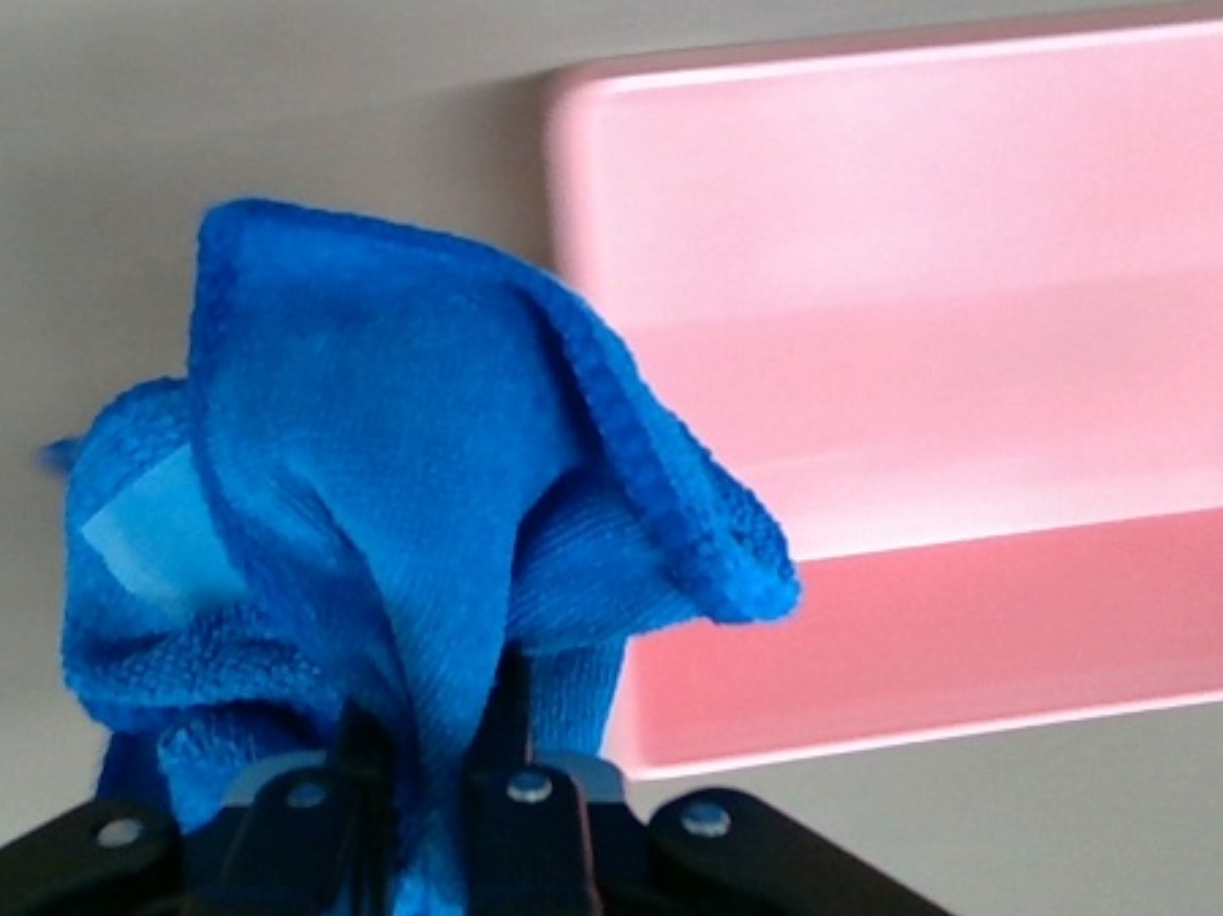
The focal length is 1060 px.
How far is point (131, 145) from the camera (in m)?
0.363
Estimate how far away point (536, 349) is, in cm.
15.7
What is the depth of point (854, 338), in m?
0.408
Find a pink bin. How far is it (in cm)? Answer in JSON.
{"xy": [1009, 303], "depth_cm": 40.9}
